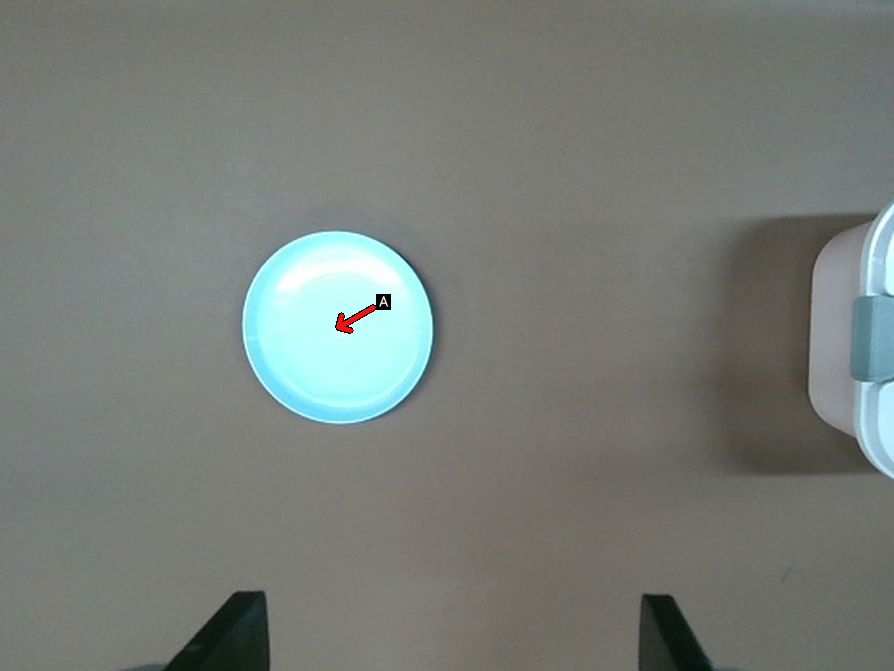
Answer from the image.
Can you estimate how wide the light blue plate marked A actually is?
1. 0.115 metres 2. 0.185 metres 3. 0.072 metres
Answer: 2
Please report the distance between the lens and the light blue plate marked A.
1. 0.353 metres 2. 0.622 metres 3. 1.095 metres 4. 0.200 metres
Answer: 2
